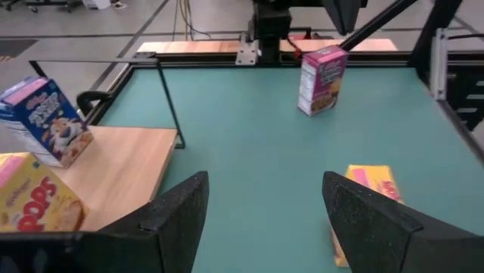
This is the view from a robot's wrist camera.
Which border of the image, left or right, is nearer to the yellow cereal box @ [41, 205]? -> Left.
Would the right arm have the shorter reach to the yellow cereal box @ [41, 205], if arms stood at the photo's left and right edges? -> No.
